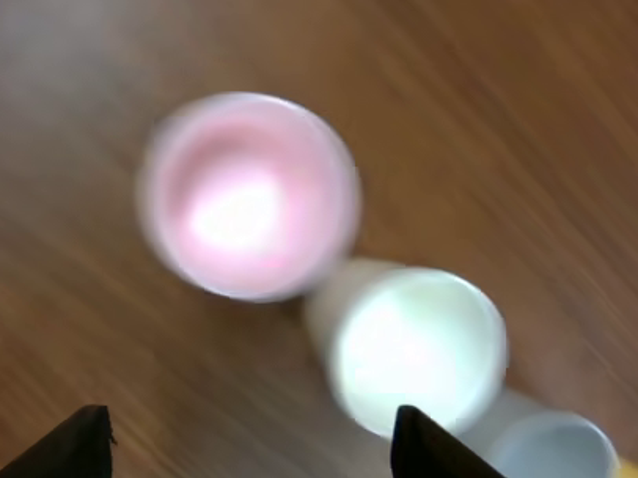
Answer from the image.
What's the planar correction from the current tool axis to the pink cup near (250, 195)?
It's 0.003m left and 0.023m down in the gripper's frame.
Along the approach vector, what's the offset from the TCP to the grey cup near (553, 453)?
0.127m ahead.
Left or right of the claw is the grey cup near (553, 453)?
Right, as far as I can tell.
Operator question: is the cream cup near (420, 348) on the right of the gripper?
Yes
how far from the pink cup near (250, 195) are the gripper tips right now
roughly 0.192m
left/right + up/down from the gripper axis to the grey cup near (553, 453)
In gripper coordinates, pointing the fingers straight at the grey cup near (553, 453) calls for a shift of 0.161m right and 0.147m down.
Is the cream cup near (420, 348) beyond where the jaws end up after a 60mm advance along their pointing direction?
Yes
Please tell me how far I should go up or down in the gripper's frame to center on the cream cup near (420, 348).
Go 0.068m down.
